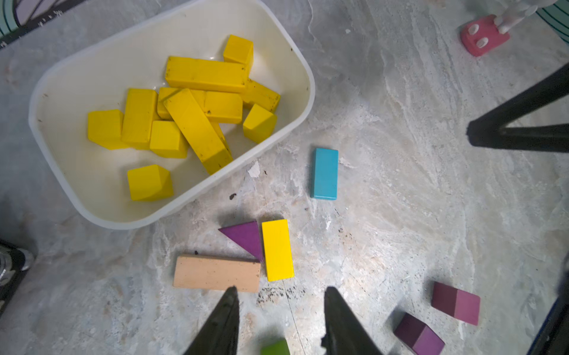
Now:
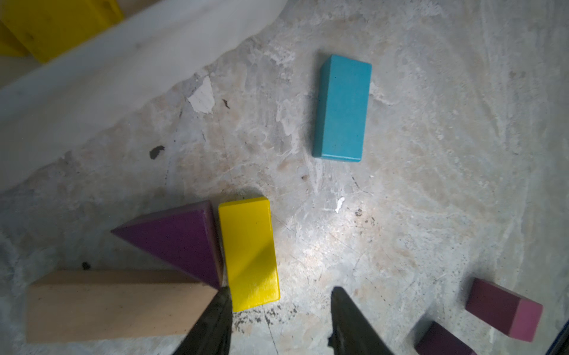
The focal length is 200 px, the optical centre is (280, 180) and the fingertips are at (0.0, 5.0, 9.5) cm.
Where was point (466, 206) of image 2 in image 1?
[417, 229]
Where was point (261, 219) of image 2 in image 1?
[283, 231]
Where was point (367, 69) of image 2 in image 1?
[336, 152]
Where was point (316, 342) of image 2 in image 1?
[319, 315]
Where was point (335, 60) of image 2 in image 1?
[318, 149]
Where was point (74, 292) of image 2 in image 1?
[195, 261]
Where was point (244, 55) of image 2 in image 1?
[274, 150]
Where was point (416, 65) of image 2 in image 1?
[368, 146]
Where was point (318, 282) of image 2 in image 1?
[318, 273]
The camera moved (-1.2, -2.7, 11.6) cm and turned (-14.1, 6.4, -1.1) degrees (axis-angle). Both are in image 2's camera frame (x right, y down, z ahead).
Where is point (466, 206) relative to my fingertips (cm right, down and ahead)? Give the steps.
In image 1: (417, 229)
Lens distortion: small
Corrected for the turn = (417, 229) rotated by (14.1, -6.4, 1.1) degrees = (383, 179)
Shift in x = 383 - 466 = -83 px
Pixels from centre = 383 - 280 = 103 px
Depth = (focal length * move right - pixels from centre * move ahead) / shift = (200 * (-1.2) - 103 * 11.6) / (-83) = (-240 - 1194.8) / (-83) = -1434.8 / (-83) = 17.3 cm
Right of the camera = (x - centre x) * depth / focal length = (466 - 280) * 17.3 / 200 = 16.1 cm
Down from the camera = (y - centre y) * depth / focal length = (206 - 180) * 17.3 / 200 = 2.2 cm
From the fingertips = (right, down, depth) - fingertips = (16.1, 2.2, 17.3) - (0.0, 5.0, 9.5) = (16.1, -2.8, 7.8) cm
Between the fingers? no
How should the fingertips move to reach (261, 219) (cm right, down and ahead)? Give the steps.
In image 1: (283, 231)
Lens distortion: small, but non-square pixels can throw off triangulation
Depth ≈ 11.9 cm
Right of the camera = (x - centre x) * depth / focal length = (261 - 280) * 11.9 / 200 = -1.1 cm
Down from the camera = (y - centre y) * depth / focal length = (219 - 180) * 11.9 / 200 = 2.3 cm
From the fingertips = (right, down, depth) - fingertips = (-1.1, 2.3, 11.9) - (0.0, 5.0, 9.5) = (-1.1, -2.7, 2.4) cm
Between the fingers? no
